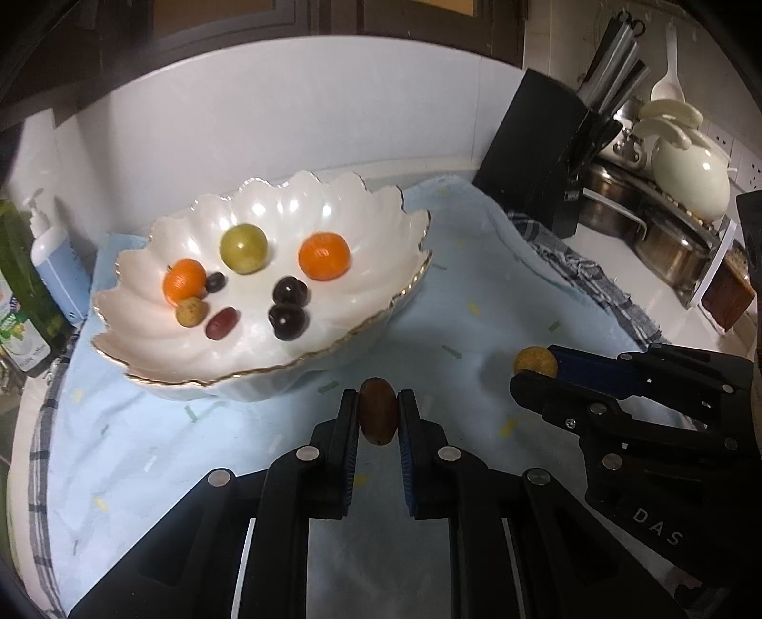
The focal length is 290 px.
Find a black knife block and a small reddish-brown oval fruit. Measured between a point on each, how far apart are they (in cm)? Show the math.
Black knife block: pixel (534, 156), depth ≈ 29.6 cm
Small reddish-brown oval fruit: pixel (377, 420), depth ≈ 11.6 cm
Difference in the image plane ≈ 32.8 cm
Depth difference = 29.6 - 11.6 = 18.0 cm
Total distance = √(difference in the image plane² + depth difference²) = √(32.8² + 18.0²) = 37.4 cm
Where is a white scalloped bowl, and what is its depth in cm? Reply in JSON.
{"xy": [334, 205], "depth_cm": 29.6}
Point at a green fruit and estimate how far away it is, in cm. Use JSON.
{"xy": [243, 248], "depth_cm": 24.1}
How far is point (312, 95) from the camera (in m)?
0.266
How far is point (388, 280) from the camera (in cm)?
21.8
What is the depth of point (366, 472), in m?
0.151
